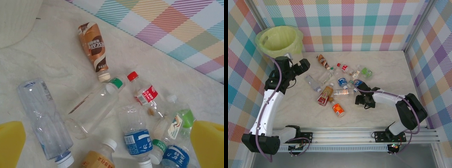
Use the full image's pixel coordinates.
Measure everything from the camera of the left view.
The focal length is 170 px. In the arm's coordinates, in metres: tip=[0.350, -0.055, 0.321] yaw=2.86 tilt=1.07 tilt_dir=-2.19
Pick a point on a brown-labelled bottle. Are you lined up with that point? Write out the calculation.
Brown-labelled bottle: pixel (94, 45)
Where the gripper would land, going straight down: (25, 152)
Error right in the picture ≈ 0.105 m
Error up in the picture ≈ 0.253 m
Picture right, in the arm's axes = (cos(yaw), sin(yaw)) = (cos(2.86), sin(2.86)) = (-0.961, 0.278)
Picture up, in the arm's axes = (-sin(yaw), cos(yaw)) = (-0.278, -0.961)
Move = error right * picture right + error up * picture up = 0.105 * (-0.961, 0.278) + 0.253 * (-0.278, -0.961) = (-0.171, -0.214) m
New position = tip + move = (0.350, -0.055) + (-0.171, -0.214) = (0.179, -0.269) m
Length of the move = sqrt((-0.171)^2 + (-0.214)^2) = 0.274 m
Lined up (within 0.02 m)? 0.274 >= 0.02, so no
